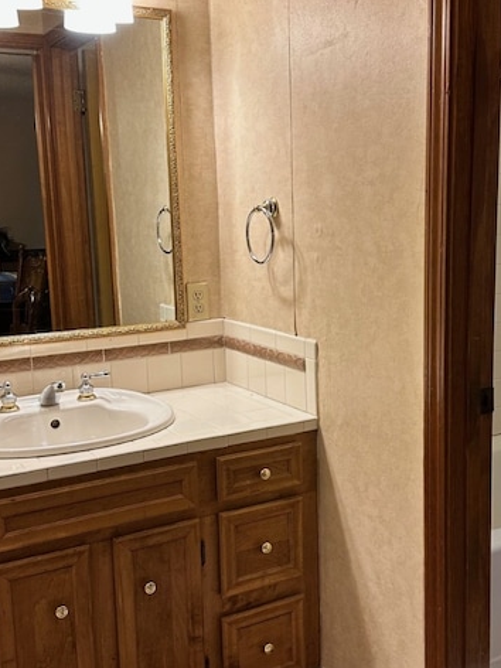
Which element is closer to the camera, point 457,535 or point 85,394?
point 457,535

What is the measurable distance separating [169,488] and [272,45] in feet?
3.97

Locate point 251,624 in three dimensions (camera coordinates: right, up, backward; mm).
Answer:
(3, -786, -2214)

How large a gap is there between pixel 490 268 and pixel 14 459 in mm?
1158

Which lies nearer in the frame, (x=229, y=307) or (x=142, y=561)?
(x=142, y=561)

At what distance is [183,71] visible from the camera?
99.4 inches

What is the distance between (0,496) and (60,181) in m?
0.96

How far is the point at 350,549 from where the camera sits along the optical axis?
7.06 ft

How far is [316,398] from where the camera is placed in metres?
2.23

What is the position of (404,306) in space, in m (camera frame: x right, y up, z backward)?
(0.35, 0.06, -1.86)

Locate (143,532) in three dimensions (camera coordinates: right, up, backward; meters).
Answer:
(-0.26, -0.49, -2.03)

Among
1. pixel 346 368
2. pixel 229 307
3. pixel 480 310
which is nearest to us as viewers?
pixel 480 310

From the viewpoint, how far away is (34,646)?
193cm

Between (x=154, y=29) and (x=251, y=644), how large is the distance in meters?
1.78

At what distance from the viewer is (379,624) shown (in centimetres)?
205

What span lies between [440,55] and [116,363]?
4.38ft

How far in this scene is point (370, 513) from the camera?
205 centimetres

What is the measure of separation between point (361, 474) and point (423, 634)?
41 cm

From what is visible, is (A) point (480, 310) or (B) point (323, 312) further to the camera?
(B) point (323, 312)

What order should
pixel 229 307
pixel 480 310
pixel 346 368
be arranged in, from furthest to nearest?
1. pixel 229 307
2. pixel 346 368
3. pixel 480 310

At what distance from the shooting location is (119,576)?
2.01 metres

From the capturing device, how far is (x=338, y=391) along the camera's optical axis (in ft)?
7.00

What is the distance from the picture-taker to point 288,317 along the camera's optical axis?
2.32 metres
